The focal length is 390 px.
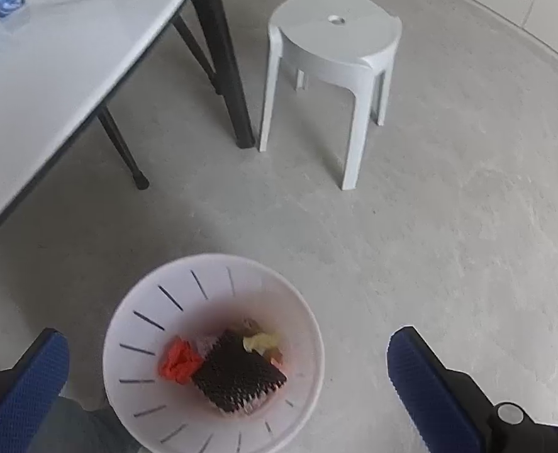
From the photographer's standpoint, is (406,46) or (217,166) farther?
(406,46)

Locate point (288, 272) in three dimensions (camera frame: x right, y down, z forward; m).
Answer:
(0.025, 0.117, 0.985)

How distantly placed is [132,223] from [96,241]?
4.65 inches

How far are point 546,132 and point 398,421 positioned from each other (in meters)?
1.158

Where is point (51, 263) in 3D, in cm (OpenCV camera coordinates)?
(-65.3, 10.9, 98.2)

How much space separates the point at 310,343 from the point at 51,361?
375mm

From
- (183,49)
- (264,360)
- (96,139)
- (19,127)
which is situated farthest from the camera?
(183,49)

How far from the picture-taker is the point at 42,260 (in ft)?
3.232

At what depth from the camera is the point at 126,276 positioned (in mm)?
973

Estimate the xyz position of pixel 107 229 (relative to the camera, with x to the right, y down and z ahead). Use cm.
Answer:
(-48.5, 0.8, 102.7)

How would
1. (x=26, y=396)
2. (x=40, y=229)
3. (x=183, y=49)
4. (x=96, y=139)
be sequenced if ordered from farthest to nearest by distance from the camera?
(x=183, y=49) → (x=96, y=139) → (x=40, y=229) → (x=26, y=396)

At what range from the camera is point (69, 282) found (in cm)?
96.2

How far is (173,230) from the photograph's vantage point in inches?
40.44

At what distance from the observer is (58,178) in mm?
1092

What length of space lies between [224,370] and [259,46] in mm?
1171

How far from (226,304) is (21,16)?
0.482 metres

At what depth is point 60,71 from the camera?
28.5 cm

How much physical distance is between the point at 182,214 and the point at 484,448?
1035 millimetres

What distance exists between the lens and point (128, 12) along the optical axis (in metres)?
0.315

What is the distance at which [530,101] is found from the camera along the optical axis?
1257 millimetres

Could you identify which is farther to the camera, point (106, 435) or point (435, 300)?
point (435, 300)

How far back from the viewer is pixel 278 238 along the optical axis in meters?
1.022
